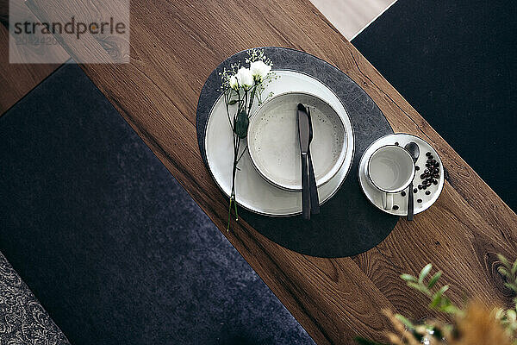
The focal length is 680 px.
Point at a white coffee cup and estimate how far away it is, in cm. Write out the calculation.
Position in the image: (390, 172)
Edges: (388, 209), (392, 145)
Apparent span = sqrt((392 - 388)^2 + (209 - 145)^2) = 64 px
Real span: about 11.6 cm
Depth = focal length * real span / apparent span = 680 * 11.6 / 64 = 123.2 cm
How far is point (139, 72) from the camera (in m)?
1.30
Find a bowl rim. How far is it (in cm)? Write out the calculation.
Position in the image: (327, 174)
Edges: (248, 124), (344, 162)
Apparent span = sqrt((344 - 248)^2 + (162 - 124)^2) = 103 px
Real span: about 18.2 cm
Depth = focal length * real span / apparent span = 680 * 18.2 / 103 = 120.2 cm
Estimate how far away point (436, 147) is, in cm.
126.4
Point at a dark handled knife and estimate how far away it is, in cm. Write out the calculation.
Position in the image: (304, 159)
Edges: (301, 103), (306, 218)
Apparent span = sqrt((306 - 301)^2 + (218 - 103)^2) = 115 px
Real span: about 20.2 cm
Depth = focal length * real span / apparent span = 680 * 20.2 / 115 = 119.4 cm
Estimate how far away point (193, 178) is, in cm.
127.1
